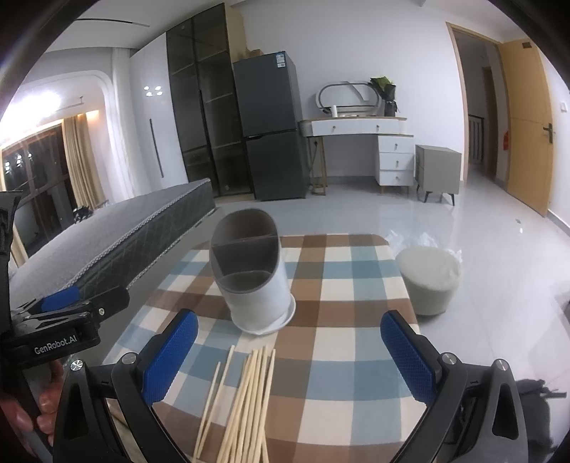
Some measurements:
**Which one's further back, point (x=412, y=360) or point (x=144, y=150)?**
point (x=144, y=150)

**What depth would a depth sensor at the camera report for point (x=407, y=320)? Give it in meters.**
~0.32 m

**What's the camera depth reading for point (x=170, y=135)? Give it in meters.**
~1.99 m

